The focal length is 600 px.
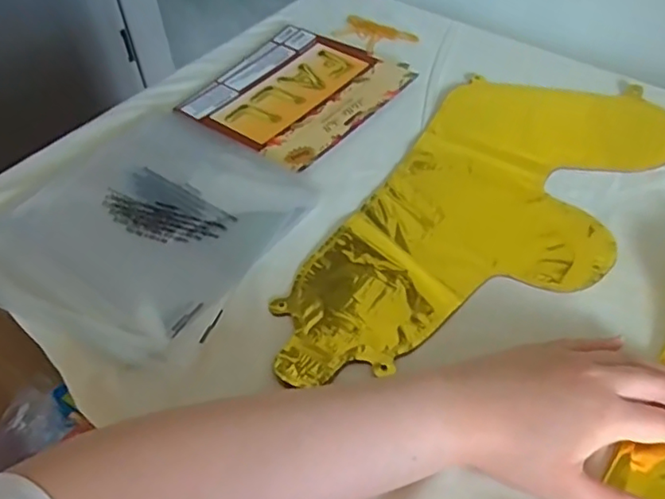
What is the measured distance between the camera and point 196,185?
0.532m

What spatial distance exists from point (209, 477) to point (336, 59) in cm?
48.3

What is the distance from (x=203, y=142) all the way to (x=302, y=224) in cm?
14.9

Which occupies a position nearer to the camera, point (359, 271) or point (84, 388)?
point (84, 388)

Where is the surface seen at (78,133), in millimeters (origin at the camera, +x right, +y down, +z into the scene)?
(-252, -115, 597)

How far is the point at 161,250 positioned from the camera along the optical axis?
474 mm

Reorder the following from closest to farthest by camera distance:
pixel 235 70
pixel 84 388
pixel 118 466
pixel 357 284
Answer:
pixel 118 466, pixel 84 388, pixel 357 284, pixel 235 70

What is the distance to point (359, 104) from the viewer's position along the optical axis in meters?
0.604

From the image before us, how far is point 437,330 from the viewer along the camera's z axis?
16.91 inches

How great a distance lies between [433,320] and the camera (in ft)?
1.428

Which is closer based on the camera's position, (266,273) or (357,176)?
(266,273)

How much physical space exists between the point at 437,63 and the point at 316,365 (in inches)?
15.47

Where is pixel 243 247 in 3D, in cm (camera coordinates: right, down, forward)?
(-7.1, -0.2, 47.5)

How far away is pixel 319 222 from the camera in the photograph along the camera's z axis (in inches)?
19.60

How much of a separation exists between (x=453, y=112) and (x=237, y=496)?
0.425 m

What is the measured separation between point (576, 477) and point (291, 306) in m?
0.217

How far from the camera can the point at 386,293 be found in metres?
0.454

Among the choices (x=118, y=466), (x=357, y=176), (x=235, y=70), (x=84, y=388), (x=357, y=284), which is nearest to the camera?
(x=118, y=466)

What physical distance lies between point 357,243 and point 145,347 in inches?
7.09

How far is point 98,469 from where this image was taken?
30.4cm

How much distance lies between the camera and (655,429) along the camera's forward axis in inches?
13.71

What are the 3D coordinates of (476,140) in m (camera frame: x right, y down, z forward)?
(0.136, -0.104, 0.572)

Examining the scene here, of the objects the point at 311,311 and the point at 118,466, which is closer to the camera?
the point at 118,466
